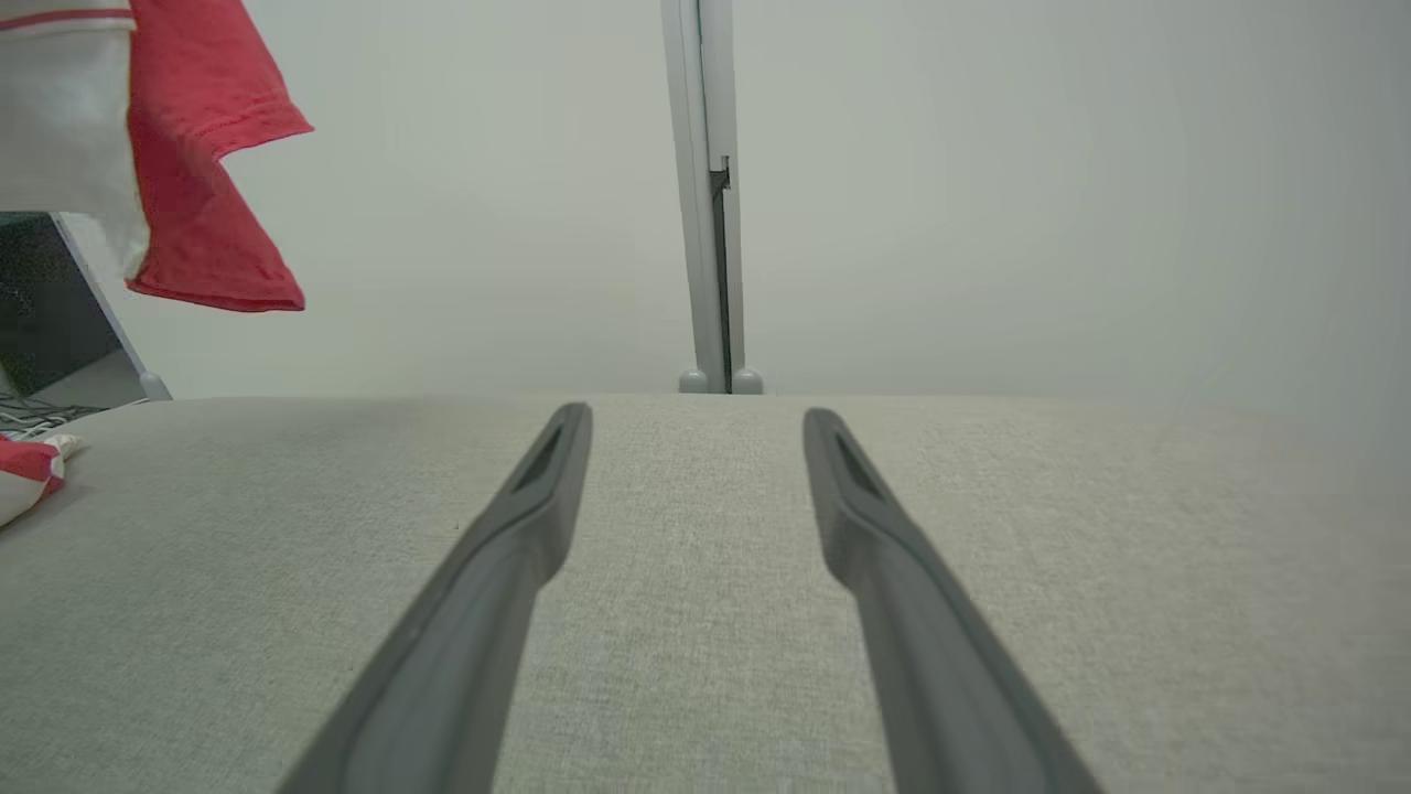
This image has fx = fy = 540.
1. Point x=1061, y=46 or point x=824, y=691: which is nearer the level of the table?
point x=824, y=691
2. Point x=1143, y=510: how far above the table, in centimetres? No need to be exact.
0 centimetres
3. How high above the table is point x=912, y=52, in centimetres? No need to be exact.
23 centimetres
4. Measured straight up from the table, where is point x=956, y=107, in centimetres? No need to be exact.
18 centimetres
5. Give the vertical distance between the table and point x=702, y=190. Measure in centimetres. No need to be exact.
11 centimetres
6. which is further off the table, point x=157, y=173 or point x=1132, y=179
point x=157, y=173
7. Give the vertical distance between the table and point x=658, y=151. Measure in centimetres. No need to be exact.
15 centimetres
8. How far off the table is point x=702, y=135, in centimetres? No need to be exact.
17 centimetres
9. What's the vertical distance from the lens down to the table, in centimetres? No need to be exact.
18 centimetres
